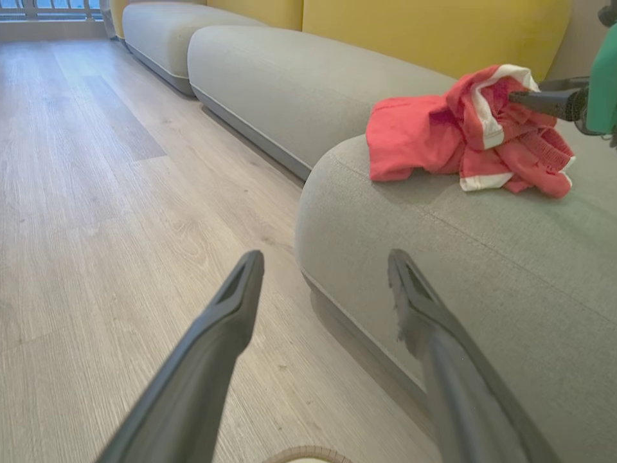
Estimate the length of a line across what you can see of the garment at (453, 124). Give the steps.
True size: about 23.6 cm
Endpoints: (370, 118), (557, 133)
Apparent size = sqrt((557 - 370)^2 + (133 - 118)^2) = 188 px
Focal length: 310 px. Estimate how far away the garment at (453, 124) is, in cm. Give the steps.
Depth = focal length * true size / apparent size = 310 * 23.6 / 188 = 38.9 cm
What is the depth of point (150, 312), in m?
0.602
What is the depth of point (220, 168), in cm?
108.0
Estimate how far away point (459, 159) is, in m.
0.390
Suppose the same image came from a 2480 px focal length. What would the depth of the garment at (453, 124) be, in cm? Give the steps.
Depth = focal length * true size / apparent size = 2480 * 23.6 / 188 = 311.3 cm
